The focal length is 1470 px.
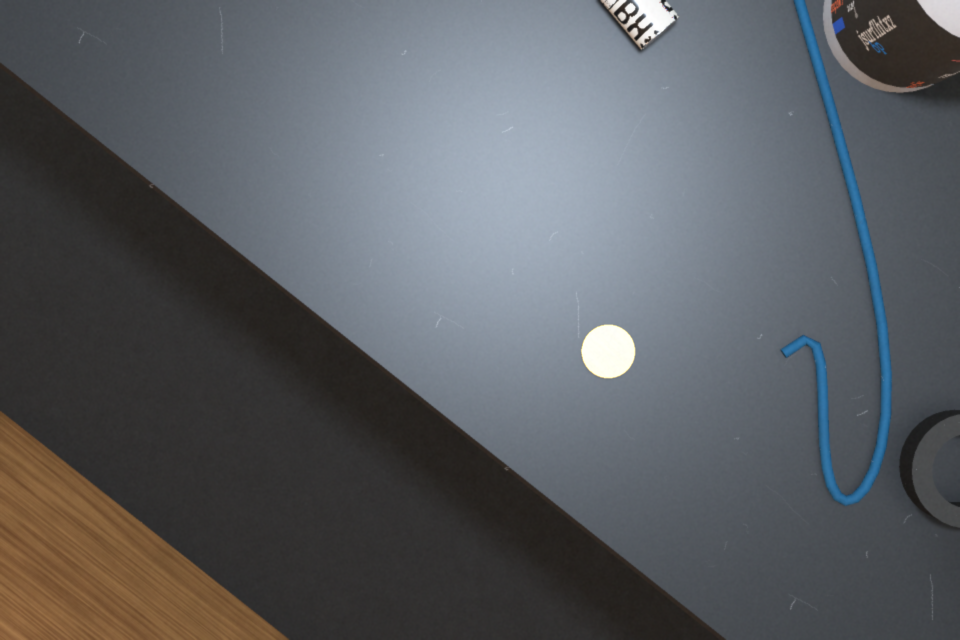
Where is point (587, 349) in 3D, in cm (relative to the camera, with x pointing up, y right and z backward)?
(-1.3, 4.7, -64.0)

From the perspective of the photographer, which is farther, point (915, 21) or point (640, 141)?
point (640, 141)

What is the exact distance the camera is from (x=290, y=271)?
64.2cm

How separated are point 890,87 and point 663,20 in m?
0.103

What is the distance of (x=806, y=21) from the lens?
0.635 m

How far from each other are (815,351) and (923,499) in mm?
77

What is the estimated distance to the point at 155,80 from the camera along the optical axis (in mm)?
640

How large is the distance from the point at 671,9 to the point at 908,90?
0.110m

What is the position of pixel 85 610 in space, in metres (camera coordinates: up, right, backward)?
(-0.213, -0.289, -1.075)

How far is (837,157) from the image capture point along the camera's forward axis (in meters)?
0.641

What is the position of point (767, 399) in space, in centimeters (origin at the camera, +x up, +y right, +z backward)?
(-3.5, 12.6, -64.3)

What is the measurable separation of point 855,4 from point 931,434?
7.22 inches

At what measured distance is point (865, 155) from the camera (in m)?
0.641

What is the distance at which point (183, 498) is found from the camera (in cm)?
136.0

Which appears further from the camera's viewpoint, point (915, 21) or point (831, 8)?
point (831, 8)

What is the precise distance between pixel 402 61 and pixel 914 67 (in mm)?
214

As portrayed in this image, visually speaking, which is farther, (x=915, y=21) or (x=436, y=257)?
(x=436, y=257)

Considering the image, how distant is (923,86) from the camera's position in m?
0.624

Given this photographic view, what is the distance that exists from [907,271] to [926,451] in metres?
0.079

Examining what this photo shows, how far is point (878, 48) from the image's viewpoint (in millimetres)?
585

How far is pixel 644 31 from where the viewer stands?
0.621 metres
